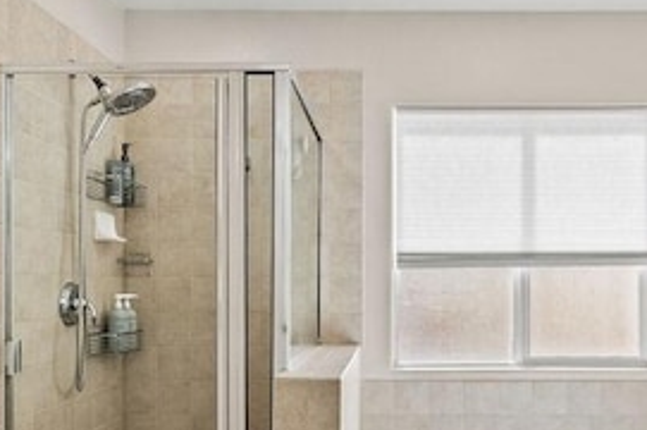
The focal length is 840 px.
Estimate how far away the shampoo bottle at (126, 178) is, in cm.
240.6
